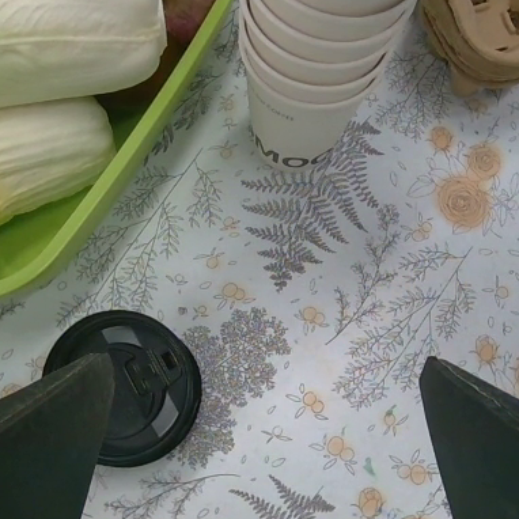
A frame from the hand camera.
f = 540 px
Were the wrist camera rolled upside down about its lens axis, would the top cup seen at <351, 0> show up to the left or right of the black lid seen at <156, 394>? Left
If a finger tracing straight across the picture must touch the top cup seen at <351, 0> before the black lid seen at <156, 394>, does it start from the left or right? Right
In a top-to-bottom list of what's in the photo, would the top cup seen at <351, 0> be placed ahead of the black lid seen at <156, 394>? Yes
